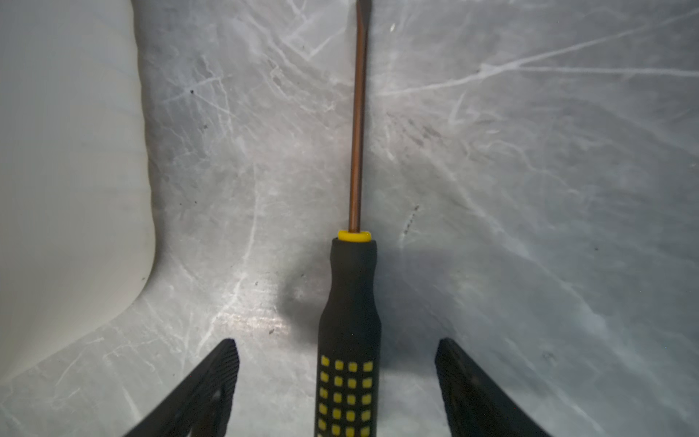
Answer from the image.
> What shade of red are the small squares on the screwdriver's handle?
They aren't red; they're yellow.
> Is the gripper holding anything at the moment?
No, it's holding nothing.
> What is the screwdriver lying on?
The screwdriver is lying on a grey surface with a marble-like pattern.
> For this image, determine the depth of the spot at (206, 81). (Unit: cm)
11.4 cm
> What's the depth of the screwdriver at (348, 341) in this frame in cm?
9.0 cm
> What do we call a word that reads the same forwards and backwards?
A word that reads the same both ways is called a palindrome.
